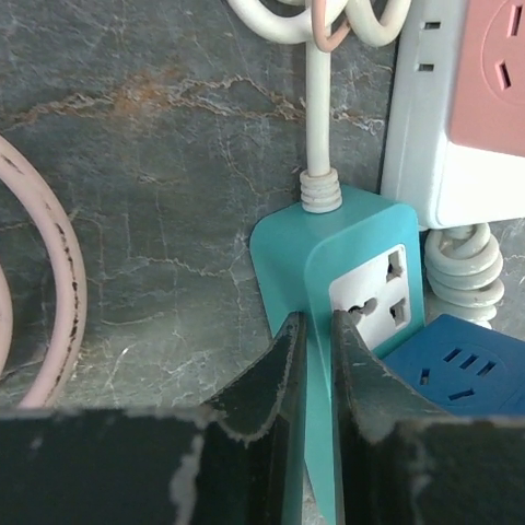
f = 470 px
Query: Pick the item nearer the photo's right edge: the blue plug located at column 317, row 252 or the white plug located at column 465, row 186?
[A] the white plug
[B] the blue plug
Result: [A] the white plug
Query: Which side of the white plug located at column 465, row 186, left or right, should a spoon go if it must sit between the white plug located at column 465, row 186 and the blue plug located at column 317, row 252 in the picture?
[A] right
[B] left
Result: [B] left
